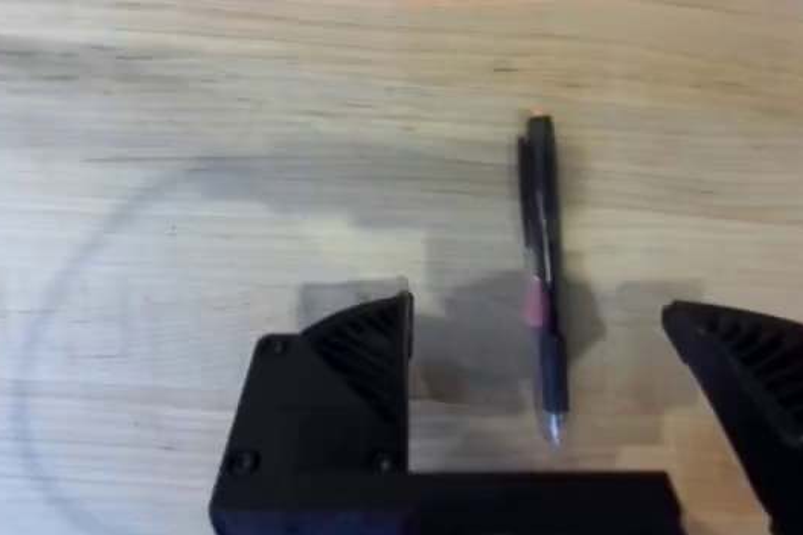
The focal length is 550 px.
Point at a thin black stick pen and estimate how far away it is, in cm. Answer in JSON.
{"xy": [540, 275], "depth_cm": 24.4}
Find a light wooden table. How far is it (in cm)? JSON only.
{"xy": [118, 182], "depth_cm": 23.1}
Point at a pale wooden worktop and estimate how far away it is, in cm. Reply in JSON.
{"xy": [162, 182], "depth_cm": 23.3}
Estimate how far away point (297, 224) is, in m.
0.239
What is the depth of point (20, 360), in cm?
23.0
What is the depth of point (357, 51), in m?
0.239
